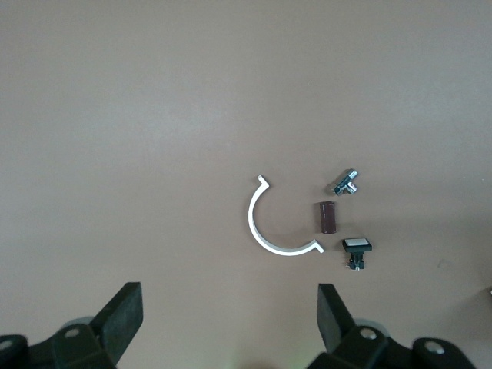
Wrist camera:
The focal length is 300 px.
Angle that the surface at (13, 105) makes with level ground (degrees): 0
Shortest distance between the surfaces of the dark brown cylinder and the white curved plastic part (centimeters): 2.1
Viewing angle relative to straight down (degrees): 9
